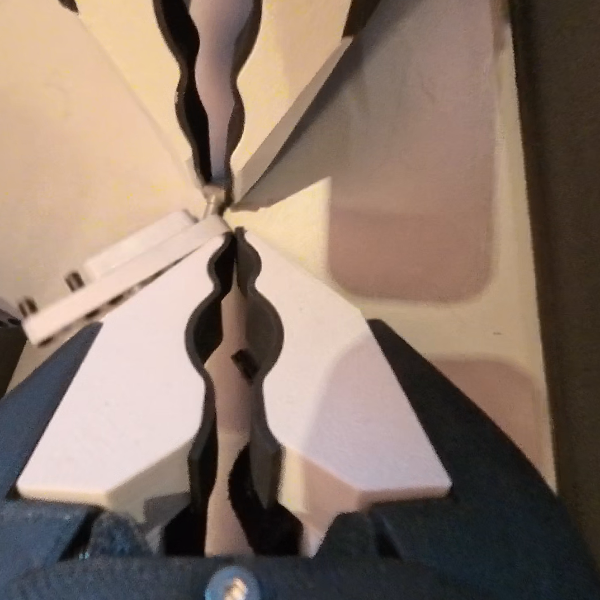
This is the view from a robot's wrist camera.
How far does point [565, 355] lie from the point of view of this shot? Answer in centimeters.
13.2 cm

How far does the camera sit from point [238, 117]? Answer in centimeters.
11.8 cm

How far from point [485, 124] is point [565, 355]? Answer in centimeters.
7.0 cm

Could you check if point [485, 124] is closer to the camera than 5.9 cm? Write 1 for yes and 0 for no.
0

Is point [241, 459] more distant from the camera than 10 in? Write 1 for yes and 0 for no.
0

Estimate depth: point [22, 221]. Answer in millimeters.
161 mm

